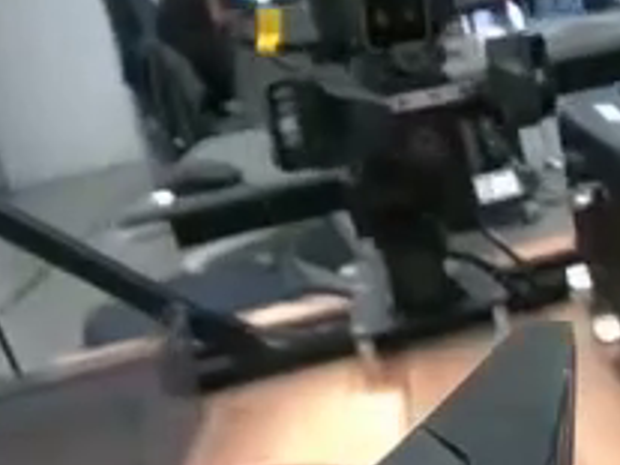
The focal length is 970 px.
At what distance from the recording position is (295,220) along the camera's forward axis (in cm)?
129.8

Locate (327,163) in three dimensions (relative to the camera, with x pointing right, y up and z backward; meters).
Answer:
(0.013, 0.041, -0.583)

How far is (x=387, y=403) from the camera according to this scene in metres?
0.677

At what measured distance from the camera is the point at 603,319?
0.602 meters

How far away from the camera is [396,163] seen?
0.731m

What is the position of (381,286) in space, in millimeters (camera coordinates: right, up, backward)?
(64, -46, -841)

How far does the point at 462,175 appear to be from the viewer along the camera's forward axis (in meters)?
0.743

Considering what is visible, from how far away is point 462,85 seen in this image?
1.976 feet

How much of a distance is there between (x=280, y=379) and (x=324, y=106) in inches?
10.99

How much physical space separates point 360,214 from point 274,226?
54.6 cm

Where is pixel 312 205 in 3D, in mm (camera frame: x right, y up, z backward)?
(10, 35, -1278)

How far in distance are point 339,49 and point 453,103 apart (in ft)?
0.294

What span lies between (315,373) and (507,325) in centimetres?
15.1

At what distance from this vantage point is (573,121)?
0.615 meters

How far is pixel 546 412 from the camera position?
3.01 inches

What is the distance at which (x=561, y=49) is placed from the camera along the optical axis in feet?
4.037
